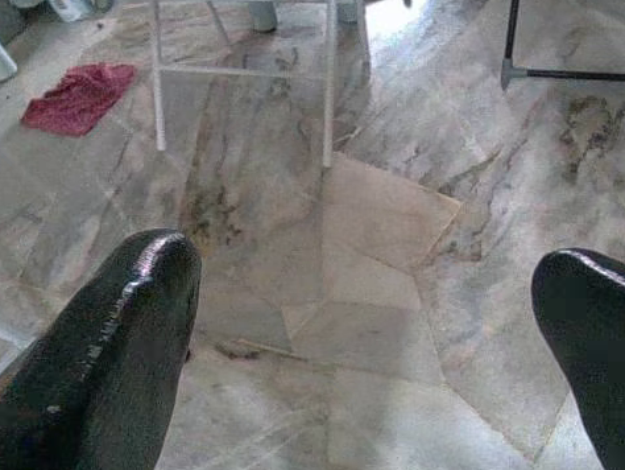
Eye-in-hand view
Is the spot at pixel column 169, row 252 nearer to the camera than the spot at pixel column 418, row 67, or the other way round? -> the spot at pixel column 169, row 252
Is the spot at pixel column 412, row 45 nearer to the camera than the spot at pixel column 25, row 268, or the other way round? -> the spot at pixel column 25, row 268
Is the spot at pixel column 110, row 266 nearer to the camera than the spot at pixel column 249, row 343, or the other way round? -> the spot at pixel column 110, row 266
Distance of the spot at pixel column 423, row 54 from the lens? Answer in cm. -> 139.1 centimetres
